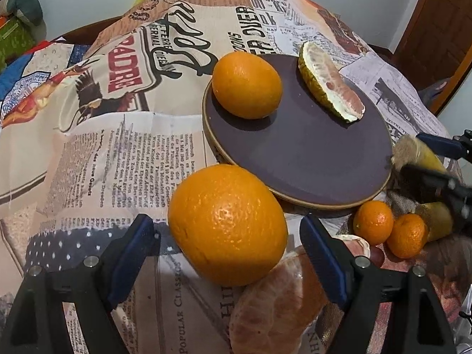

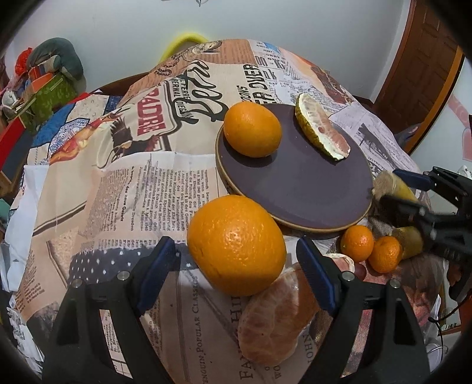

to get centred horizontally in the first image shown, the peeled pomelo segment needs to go left.
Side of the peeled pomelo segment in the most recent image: right.
